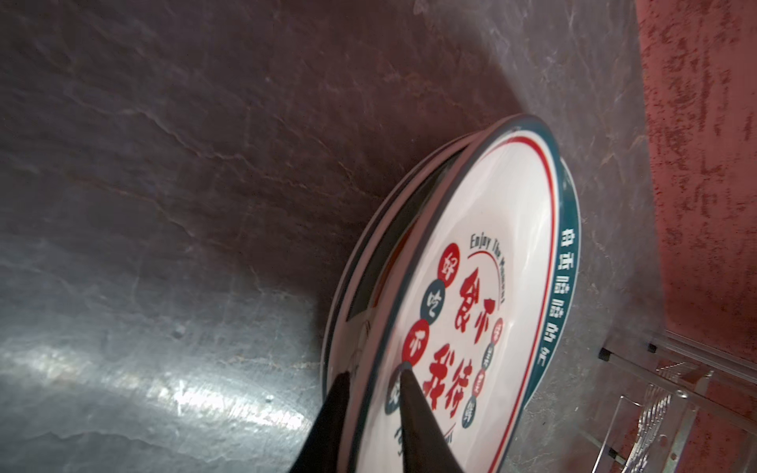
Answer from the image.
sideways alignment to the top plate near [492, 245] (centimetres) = 6.7 to the right
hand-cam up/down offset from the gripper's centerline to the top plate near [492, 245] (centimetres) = 1.3 up
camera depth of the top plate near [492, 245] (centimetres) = 15.4
